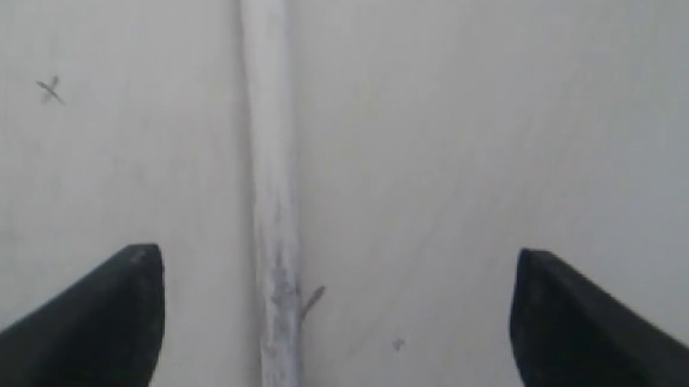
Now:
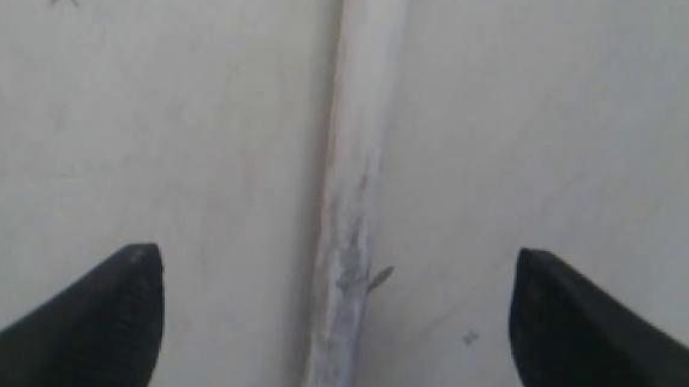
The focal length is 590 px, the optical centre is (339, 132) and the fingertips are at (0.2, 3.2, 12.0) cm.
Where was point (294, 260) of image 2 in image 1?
[242, 286]
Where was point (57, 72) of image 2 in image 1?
[50, 152]
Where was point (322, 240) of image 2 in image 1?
[257, 265]
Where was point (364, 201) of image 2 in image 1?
[282, 228]
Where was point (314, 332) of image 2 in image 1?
[262, 345]
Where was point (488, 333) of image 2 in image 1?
[414, 339]
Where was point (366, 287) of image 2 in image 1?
[300, 303]
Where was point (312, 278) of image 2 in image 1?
[256, 299]
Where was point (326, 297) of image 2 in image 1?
[265, 312]
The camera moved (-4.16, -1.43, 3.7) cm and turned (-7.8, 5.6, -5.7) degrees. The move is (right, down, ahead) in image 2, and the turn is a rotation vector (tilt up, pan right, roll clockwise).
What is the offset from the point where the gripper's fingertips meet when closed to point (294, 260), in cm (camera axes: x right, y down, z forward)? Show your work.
Match in image 1: (242, 286)
Lens distortion: small
Corrected for the turn = (242, 286) rotated by (7.8, -5.6, 5.7) degrees = (174, 192)
Parallax in x = 174 - 294 = -120 px
Pixels from centre = 174 - 339 = -165 px
Depth = (focal length · move right - pixels from centre · move ahead) / parallax = (590 · (-4.16) - (-165) · 3.7) / (-120) = (-2454.4 - (-610.5)) / (-120) = -1843.9 / (-120) = 15.4 cm
Right of the camera = (x - centre x) · depth / focal length = (294 - 339) · 15.4 / 590 = -1.2 cm
Down from the camera = (y - centre y) · depth / focal length = (260 - 132) · 15.4 / 590 = 3.3 cm
Offset = (right, down, depth) - fingertips = (-1.2, 3.3, 15.4) - (0.2, 3.2, 12.0) = (-1.4, 0.1, 3.4) cm
Is that point where the fingertips would close? no
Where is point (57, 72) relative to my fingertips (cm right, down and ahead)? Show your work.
Match in image 1: (50, 152)
Lens distortion: small
Corrected for the turn = (50, 152) rotated by (7.8, -5.6, 5.7) degrees = (-25, 37)
Parallax in x = -25 - 57 = -82 px
Pixels from centre = -25 - 339 = -364 px
Depth = (focal length · move right - pixels from centre · move ahead) / parallax = (590 · (-4.16) - (-364) · 3.7) / (-82) = (-2454.4 - (-1346.8)) / (-82) = -1107.6 / (-82) = 13.5 cm
Right of the camera = (x - centre x) · depth / focal length = (57 - 339) · 13.5 / 590 = -6.5 cm
Down from the camera = (y - centre y) · depth / focal length = (72 - 132) · 13.5 / 590 = -1.4 cm
Offset = (right, down, depth) - fingertips = (-6.5, -1.4, 13.5) - (0.2, 3.2, 12.0) = (-6.7, -4.6, 1.5) cm
Is that point where the fingertips would close? no
